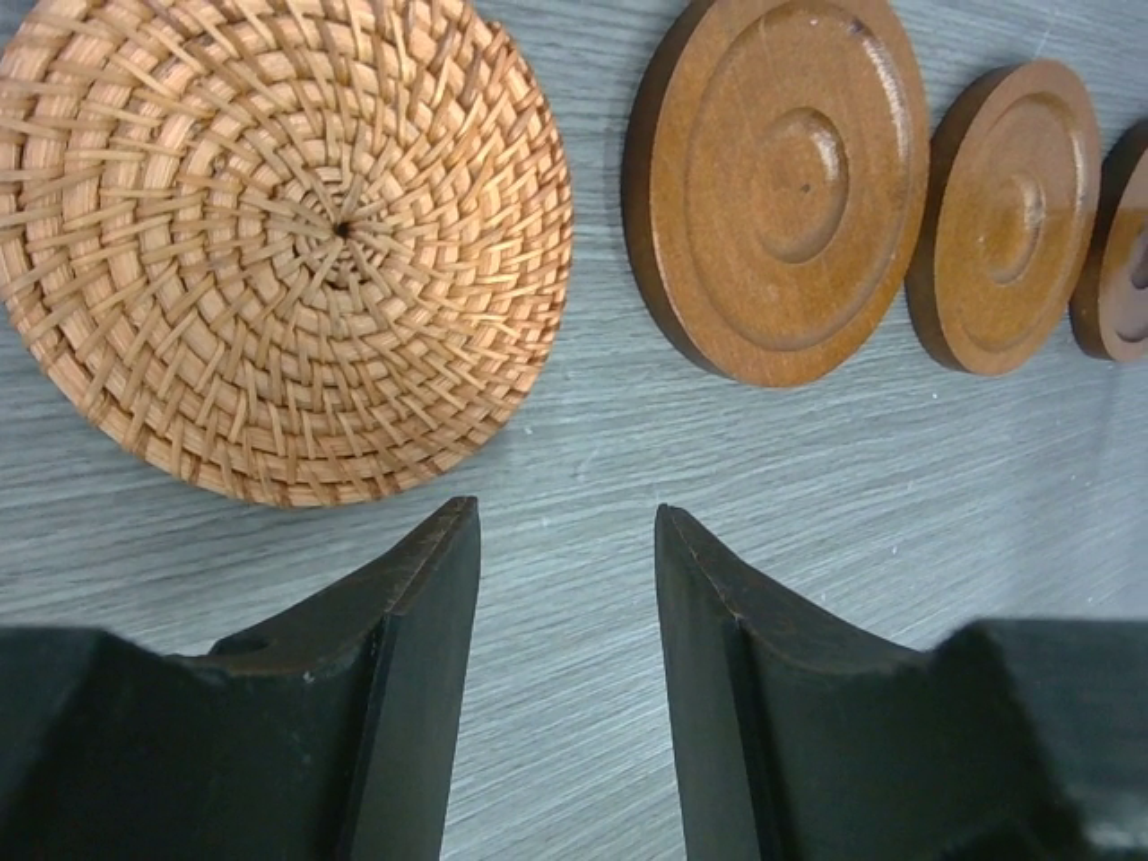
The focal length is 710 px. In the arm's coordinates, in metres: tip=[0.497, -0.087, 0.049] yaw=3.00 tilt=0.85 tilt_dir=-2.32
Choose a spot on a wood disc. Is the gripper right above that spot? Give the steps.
Wood disc: pixel (1109, 304)
Where the gripper would land: (502, 480)
Gap right in the image ~ 0.291 m
Gap up in the image ~ 0.040 m
Image right, in the arm's axes = (cos(yaw), sin(yaw)) = (cos(3.00), sin(3.00)) = (-0.990, 0.141)
Image up, in the arm's axes = (-sin(yaw), cos(yaw)) = (-0.141, -0.990)
Move = gap right * image right + gap up * image up = 0.291 * (-0.990, 0.141) + 0.040 * (-0.141, -0.990) = (-0.294, 0.001) m
Target = tip + move = (0.497, -0.087) + (-0.294, 0.001) = (0.203, -0.086) m
Length of the move = sqrt((-0.294)**2 + 0.001**2) = 0.294 m
Lined up (within 0.02 m)? 0.294 >= 0.02, so no
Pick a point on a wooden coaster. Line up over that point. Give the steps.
Wooden coaster: pixel (775, 174)
Where the gripper would land: (502, 480)
Gap right in the image ~ 0.076 m
Gap up in the image ~ 0.075 m
Image right, in the arm's axes = (cos(yaw), sin(yaw)) = (cos(3.00), sin(3.00)) = (-0.990, 0.141)
Image up, in the arm's axes = (-sin(yaw), cos(yaw)) = (-0.141, -0.990)
Move = gap right * image right + gap up * image up = 0.076 * (-0.990, 0.141) + 0.075 * (-0.141, -0.990) = (-0.086, -0.064) m
Target = tip + move = (0.497, -0.087) + (-0.086, -0.064) = (0.411, -0.151) m
Length of the move = sqrt((-0.086)**2 + (-0.064)**2) = 0.107 m
Already lined up (within 0.02 m)? 0.107 >= 0.02, so no
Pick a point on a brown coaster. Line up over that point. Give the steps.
Brown coaster: pixel (284, 214)
Where the gripper would land: (502, 480)
Gap right in the image ~ -0.048 m
Gap up in the image ~ 0.060 m
Image right, in the arm's axes = (cos(yaw), sin(yaw)) = (cos(3.00), sin(3.00)) = (-0.990, 0.141)
Image up, in the arm's axes = (-sin(yaw), cos(yaw)) = (-0.141, -0.990)
Move = gap right * image right + gap up * image up = -0.048 * (-0.990, 0.141) + 0.060 * (-0.141, -0.990) = (0.039, -0.066) m
Target = tip + move = (0.497, -0.087) + (0.039, -0.066) = (0.536, -0.153) m
Length of the move = sqrt(0.039**2 + (-0.066)**2) = 0.077 m
Already lined up (within 0.02 m)? 0.077 >= 0.02, so no
